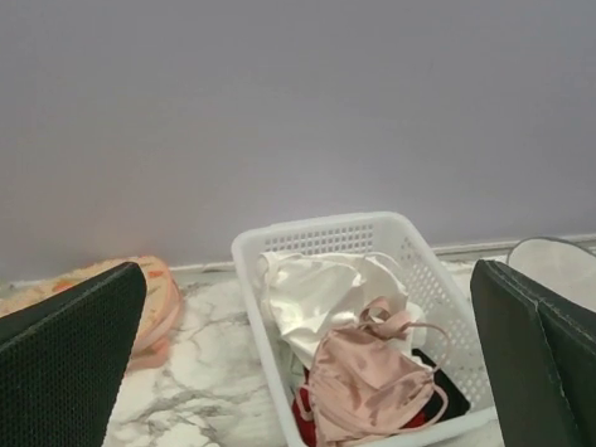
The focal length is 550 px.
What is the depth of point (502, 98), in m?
0.78
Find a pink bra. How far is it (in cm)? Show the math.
Pixel: (367, 385)
Edge pixels: (360, 317), (388, 434)
Span in pixels = sqrt((388 - 360)**2 + (434 - 317)**2) = 120 px
Actual span ~ 13.4 cm
Depth = focal length * actual span / span in pixels = 550 * 13.4 / 120 = 61.4 cm
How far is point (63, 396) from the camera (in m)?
0.10
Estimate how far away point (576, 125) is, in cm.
84.4
